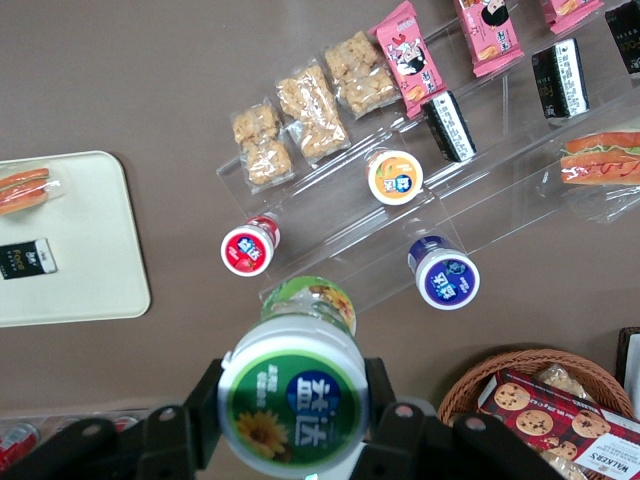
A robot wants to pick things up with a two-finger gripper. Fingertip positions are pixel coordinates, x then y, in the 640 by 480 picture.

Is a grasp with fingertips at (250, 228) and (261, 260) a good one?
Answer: No

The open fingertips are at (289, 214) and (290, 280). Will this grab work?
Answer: No

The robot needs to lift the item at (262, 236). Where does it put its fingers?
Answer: [[228, 221], [276, 268]]

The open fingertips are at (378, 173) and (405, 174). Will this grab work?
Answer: No

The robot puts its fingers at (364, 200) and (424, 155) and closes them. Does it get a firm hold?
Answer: Yes

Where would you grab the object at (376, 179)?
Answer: [[374, 207], [410, 145]]

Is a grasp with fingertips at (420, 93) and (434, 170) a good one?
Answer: No

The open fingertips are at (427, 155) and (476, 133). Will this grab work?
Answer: Yes

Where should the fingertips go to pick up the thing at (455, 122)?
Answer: [[423, 139], [467, 119]]

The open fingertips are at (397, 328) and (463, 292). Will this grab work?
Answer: No

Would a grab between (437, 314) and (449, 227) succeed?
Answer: Yes

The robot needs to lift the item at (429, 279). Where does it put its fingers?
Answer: [[409, 294], [473, 248]]

